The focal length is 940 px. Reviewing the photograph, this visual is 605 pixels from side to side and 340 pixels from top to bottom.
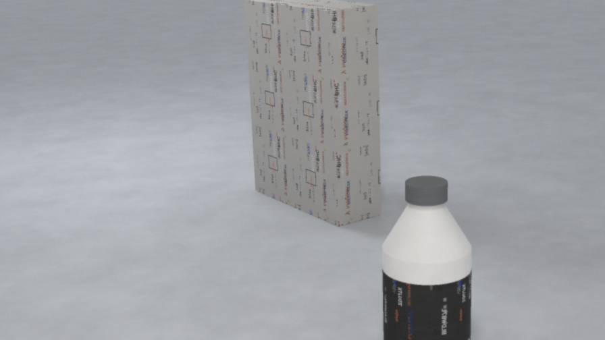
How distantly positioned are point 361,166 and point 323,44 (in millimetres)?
145

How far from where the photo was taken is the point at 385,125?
149.2 cm

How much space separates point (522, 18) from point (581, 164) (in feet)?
4.684

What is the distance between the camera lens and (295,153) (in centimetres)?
109.4

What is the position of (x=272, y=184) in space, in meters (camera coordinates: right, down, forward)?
(-0.037, 0.018, 1.152)

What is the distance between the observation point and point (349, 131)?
1030mm

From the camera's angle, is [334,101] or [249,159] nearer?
[334,101]

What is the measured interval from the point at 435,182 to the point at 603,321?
24.5 centimetres

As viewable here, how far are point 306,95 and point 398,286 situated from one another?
42.8cm

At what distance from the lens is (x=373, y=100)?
3.411 ft

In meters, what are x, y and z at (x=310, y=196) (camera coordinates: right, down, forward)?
(0.009, 0.031, 1.086)

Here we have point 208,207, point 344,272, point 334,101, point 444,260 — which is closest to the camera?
point 444,260

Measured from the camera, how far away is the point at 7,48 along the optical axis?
243.4 cm

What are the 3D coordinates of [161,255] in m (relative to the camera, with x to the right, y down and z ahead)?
(-0.148, 0.090, 0.989)

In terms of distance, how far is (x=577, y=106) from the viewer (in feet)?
5.130

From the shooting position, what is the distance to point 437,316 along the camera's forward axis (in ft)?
2.163

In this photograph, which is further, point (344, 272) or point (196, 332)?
point (344, 272)

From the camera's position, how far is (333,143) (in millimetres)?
1026

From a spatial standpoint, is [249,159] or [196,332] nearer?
[196,332]

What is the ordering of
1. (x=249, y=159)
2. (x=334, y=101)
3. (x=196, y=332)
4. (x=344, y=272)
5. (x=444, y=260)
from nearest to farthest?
(x=444, y=260) → (x=196, y=332) → (x=344, y=272) → (x=334, y=101) → (x=249, y=159)

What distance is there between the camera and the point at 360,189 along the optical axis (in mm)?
1057

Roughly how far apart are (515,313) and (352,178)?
11.19 inches

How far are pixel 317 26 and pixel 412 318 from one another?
1.429 ft
